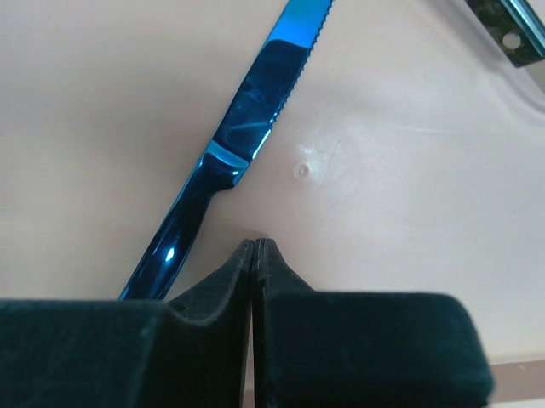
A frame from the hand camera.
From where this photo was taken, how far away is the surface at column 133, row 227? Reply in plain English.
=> 0.15 meters, roughly.
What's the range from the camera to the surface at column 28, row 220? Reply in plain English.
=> Estimated at 0.15 meters.
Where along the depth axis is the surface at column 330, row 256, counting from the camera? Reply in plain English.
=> The depth is 0.15 meters.
